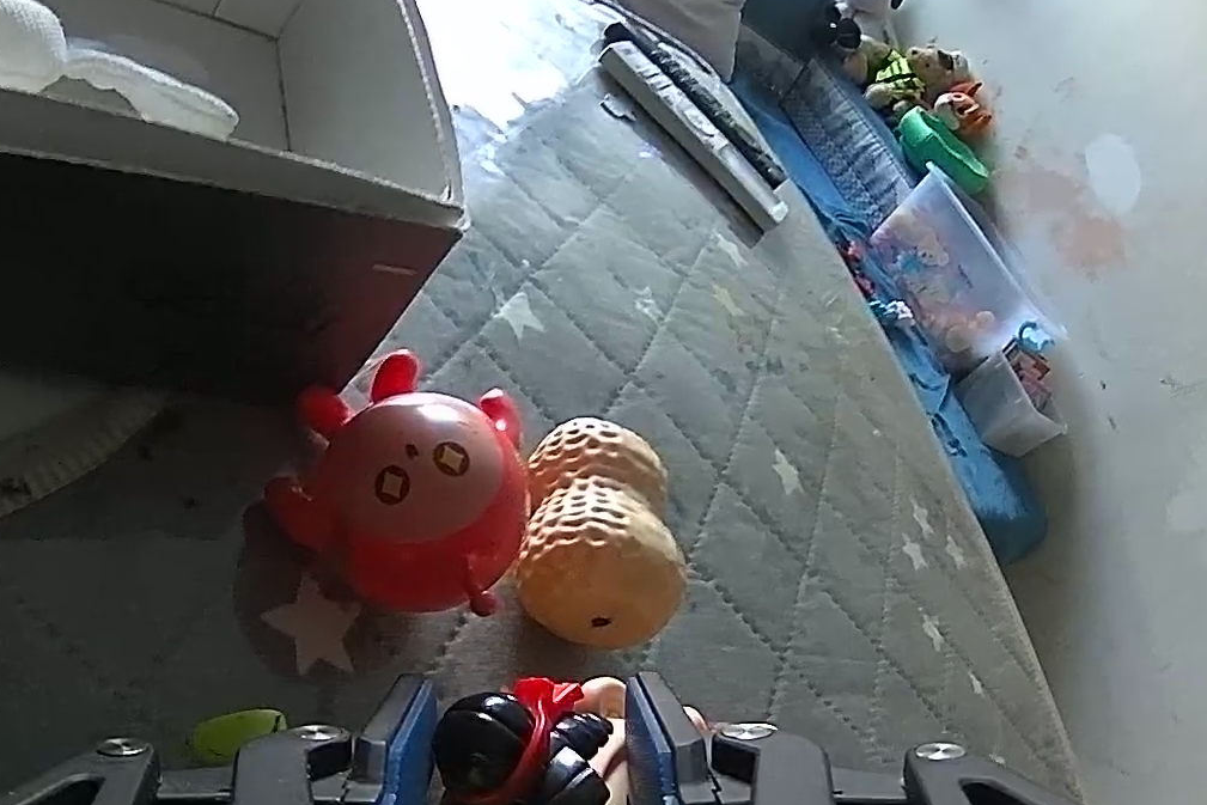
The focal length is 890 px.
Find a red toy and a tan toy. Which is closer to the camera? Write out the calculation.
Red toy: pixel (418, 487), depth ≈ 18.2 cm
Tan toy: pixel (603, 573), depth ≈ 22.0 cm
Compare the depths: 18.2 < 22.0
Closer: red toy
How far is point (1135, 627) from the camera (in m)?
1.61
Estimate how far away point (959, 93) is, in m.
2.00
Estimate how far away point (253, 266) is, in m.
0.18
